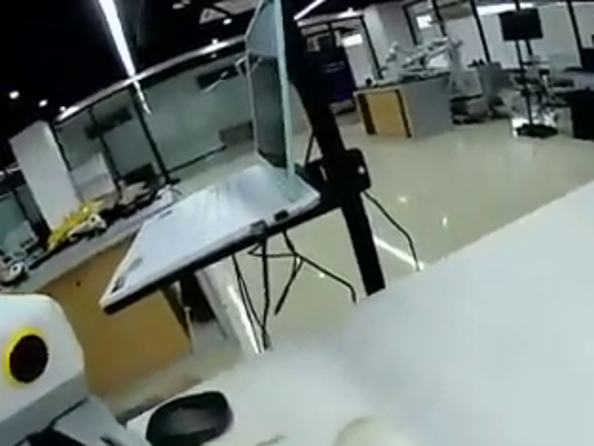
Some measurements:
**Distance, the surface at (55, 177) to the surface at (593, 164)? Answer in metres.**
Just about 6.34 meters.

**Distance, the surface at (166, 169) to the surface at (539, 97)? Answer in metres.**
Just about 5.13 meters.

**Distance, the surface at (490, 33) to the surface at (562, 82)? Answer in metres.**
Just about 1.68 meters.

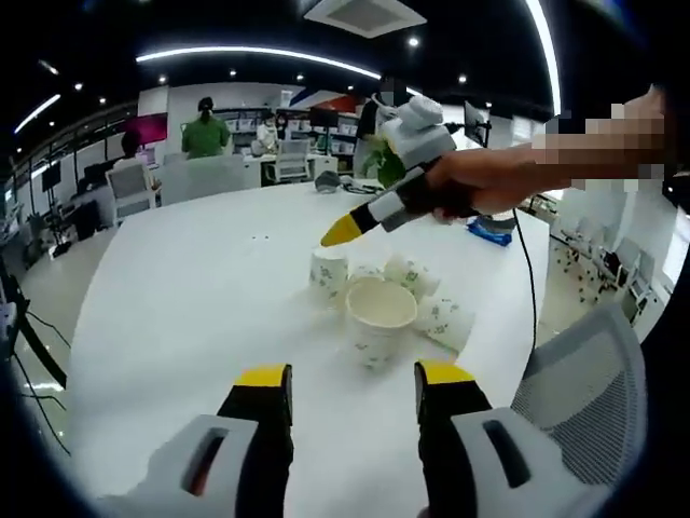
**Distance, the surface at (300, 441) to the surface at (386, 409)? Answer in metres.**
Just about 0.10 meters.

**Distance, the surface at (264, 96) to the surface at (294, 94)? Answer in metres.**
Just about 0.85 meters.

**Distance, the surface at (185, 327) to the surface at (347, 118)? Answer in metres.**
Just about 5.93 meters.

